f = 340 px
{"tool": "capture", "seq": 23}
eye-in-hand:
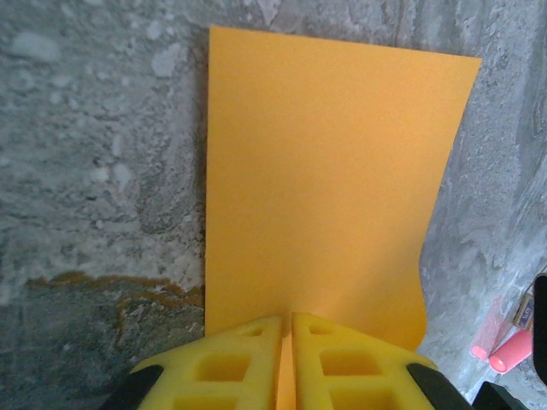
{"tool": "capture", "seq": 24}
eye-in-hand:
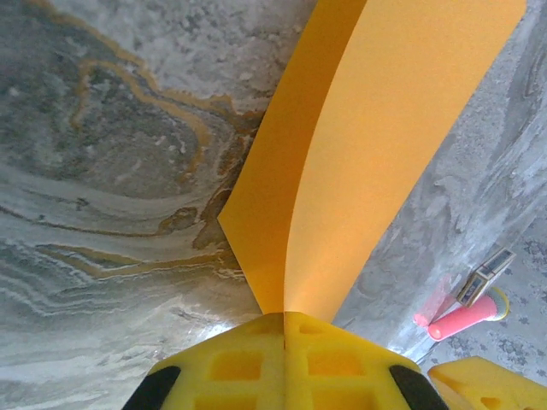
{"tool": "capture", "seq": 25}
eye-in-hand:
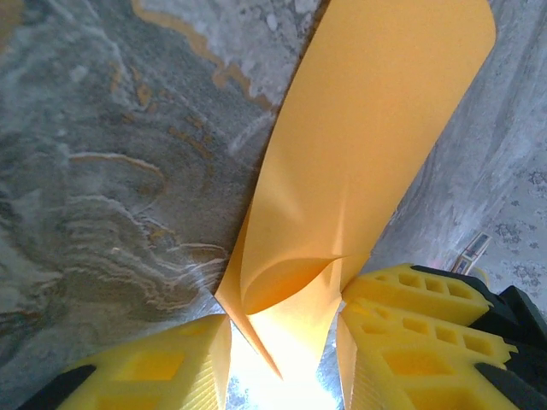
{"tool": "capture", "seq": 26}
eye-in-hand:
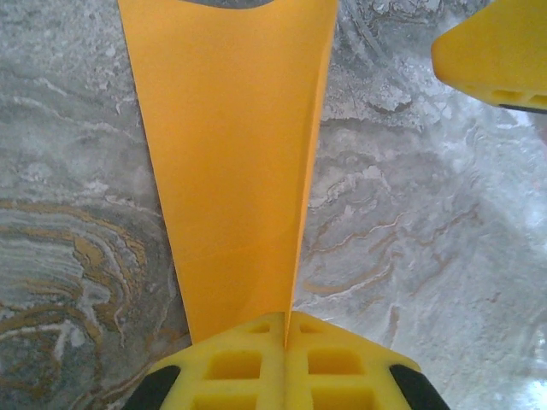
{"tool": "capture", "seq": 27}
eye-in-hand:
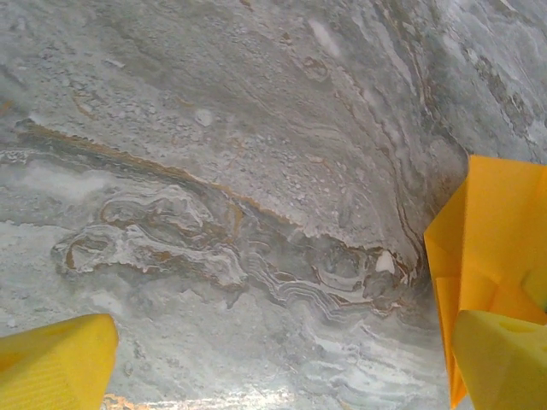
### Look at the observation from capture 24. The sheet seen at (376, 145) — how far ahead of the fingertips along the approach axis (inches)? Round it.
Roughly 1 inch.

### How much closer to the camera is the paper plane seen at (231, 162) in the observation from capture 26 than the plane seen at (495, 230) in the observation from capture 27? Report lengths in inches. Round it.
5 inches.

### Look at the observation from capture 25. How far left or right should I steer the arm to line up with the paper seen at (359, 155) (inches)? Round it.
1 inch to the right.

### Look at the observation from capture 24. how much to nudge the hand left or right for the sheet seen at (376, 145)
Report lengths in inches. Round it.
1 inch to the right.

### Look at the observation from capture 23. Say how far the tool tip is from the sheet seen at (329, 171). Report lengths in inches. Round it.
Roughly 2 inches.

